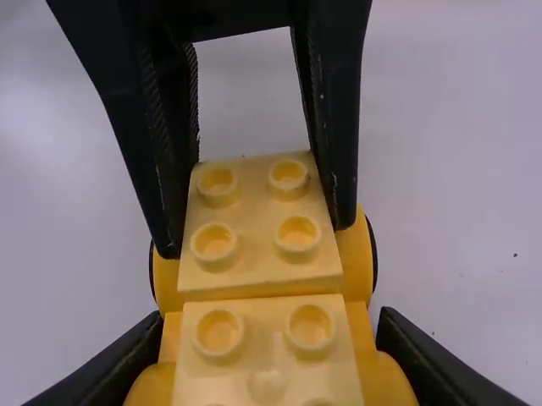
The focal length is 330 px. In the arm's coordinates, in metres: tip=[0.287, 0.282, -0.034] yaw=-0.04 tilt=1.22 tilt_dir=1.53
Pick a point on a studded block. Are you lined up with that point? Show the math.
Studded block: at (258, 223)
Where the gripper would land if it went straight down: (274, 328)
Error right in the image ≈ -0.003 m
Error up in the image ≈ 0.005 m
Image right, in the arm's axes = (cos(yaw), sin(yaw)) = (cos(-0.04), sin(-0.04)) = (0.999, -0.040)
Image up, in the arm's axes = (-sin(yaw), cos(yaw)) = (0.040, 0.999)
Move = error right × image right + error up × image up = -0.003 × (0.999, -0.040) + 0.005 × (0.040, 0.999) = (-0.003, 0.005) m
New position = tip + move = (0.287, 0.282) + (-0.003, 0.005) = (0.284, 0.287) m
Distance to move = √((-0.003)² + 0.005²) = 0.006 m
Lined up (within 0.02 m)? 0.006 < 0.02, so yes
